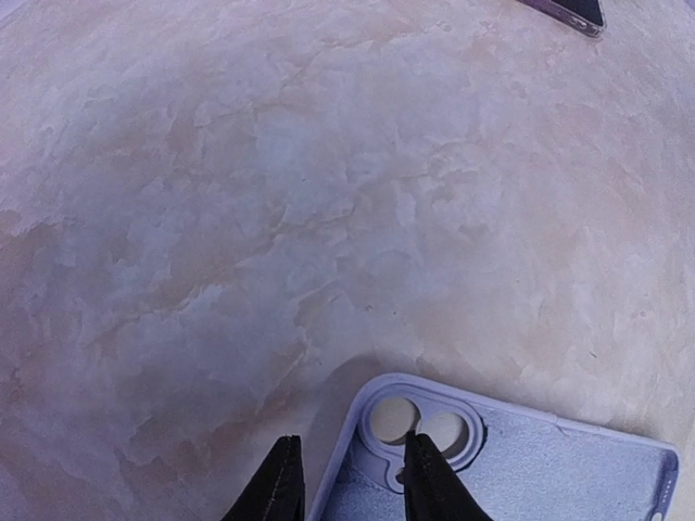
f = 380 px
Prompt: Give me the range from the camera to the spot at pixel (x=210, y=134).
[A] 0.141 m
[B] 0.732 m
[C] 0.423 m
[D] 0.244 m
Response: [A] 0.141 m

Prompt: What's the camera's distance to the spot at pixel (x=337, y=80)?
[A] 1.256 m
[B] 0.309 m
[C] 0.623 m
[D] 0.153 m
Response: [D] 0.153 m

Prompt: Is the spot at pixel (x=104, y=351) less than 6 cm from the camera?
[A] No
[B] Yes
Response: [A] No

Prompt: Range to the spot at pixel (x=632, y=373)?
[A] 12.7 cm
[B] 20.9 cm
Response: [A] 12.7 cm

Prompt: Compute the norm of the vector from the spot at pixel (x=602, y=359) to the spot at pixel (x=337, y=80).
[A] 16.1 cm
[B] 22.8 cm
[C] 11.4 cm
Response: [A] 16.1 cm

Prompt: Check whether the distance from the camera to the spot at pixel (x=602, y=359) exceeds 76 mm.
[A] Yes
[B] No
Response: [A] Yes

